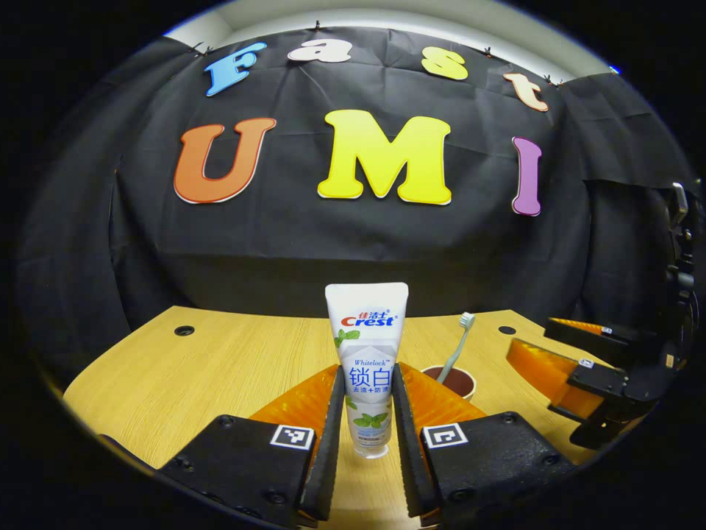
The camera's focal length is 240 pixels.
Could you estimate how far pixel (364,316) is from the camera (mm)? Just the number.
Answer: 118
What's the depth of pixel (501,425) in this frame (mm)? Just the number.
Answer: 55
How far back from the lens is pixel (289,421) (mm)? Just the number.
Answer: 78
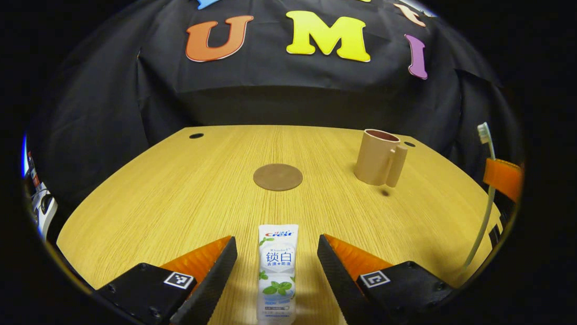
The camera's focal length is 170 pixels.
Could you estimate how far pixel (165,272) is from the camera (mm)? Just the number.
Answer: 58
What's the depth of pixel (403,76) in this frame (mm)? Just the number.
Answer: 536
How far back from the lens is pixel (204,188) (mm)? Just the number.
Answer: 255
